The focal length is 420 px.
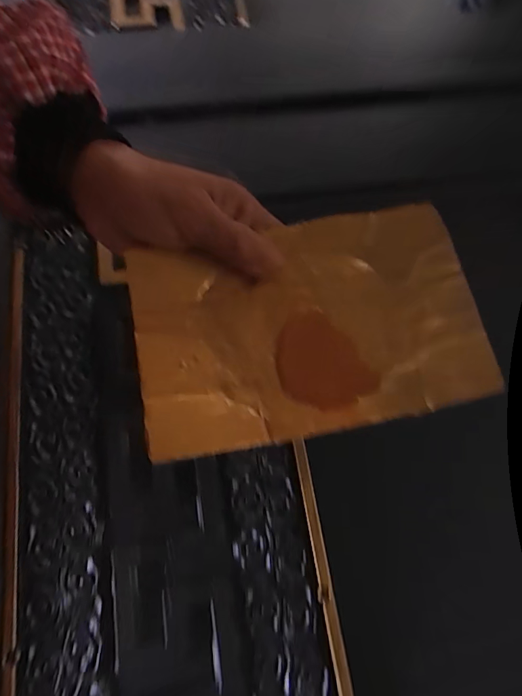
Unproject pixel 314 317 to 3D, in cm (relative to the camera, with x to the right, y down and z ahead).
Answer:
(2.9, -1.6, 22.2)

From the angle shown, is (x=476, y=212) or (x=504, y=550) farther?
(x=504, y=550)

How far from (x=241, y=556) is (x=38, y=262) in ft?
1.170

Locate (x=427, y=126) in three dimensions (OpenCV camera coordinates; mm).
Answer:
(218, -290, 545)

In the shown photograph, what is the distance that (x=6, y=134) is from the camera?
20.6 cm

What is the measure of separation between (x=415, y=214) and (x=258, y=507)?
0.903ft

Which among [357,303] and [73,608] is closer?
[357,303]

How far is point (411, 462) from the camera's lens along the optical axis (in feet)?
2.768

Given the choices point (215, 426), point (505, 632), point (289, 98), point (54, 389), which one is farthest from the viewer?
point (505, 632)

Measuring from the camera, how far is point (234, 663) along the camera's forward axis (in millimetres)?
337

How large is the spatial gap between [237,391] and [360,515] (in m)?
0.730

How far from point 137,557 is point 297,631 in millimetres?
147

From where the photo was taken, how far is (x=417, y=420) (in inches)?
33.70

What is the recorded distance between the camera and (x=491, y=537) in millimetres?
771

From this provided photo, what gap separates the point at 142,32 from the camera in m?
0.541

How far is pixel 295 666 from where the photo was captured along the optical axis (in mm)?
337

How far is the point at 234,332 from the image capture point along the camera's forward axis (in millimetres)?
217

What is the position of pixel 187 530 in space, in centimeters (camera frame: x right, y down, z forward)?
(-6.5, 16.1, 36.8)

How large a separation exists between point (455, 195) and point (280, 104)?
257 mm

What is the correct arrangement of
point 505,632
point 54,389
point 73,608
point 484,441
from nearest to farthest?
point 73,608, point 54,389, point 505,632, point 484,441

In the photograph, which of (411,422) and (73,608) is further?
(411,422)

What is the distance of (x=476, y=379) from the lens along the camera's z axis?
0.643ft

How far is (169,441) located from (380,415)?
0.100 metres
